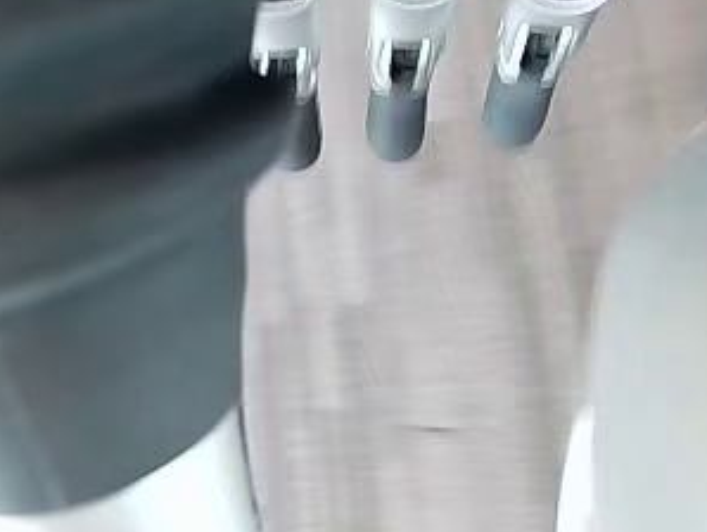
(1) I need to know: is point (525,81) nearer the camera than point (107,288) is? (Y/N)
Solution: N
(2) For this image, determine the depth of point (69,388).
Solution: approximately 0.060 m
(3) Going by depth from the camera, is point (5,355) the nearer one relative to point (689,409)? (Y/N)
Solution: Y
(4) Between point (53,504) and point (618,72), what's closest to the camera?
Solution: point (53,504)
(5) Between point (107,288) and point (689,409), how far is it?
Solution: approximately 0.111 m
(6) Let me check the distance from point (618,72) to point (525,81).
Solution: approximately 0.468 m
